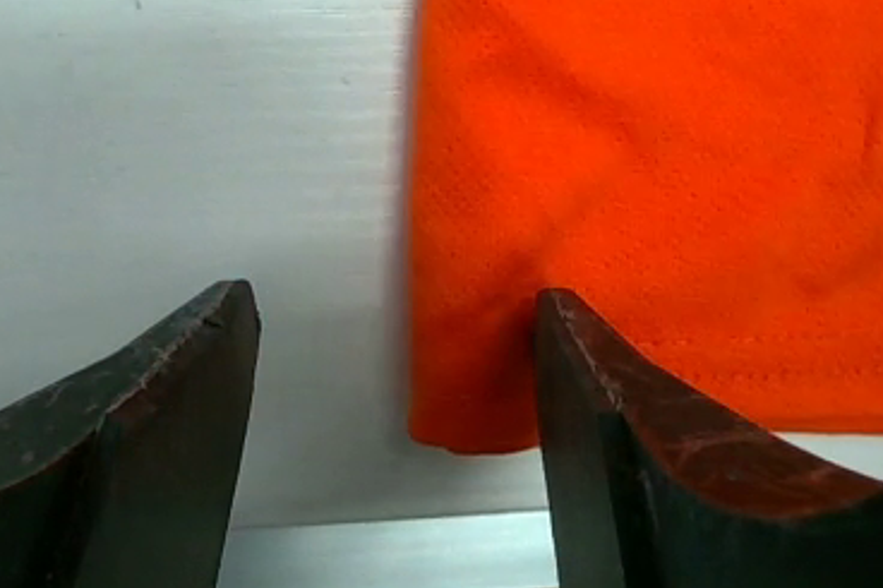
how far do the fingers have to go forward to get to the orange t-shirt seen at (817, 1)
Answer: 4.1 cm forward.
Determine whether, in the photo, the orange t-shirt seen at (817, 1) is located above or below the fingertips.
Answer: In the photo, the orange t-shirt seen at (817, 1) is above the fingertips.
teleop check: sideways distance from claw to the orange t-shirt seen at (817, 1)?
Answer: Something like 6.9 cm to the right.
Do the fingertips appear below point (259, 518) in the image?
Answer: No.
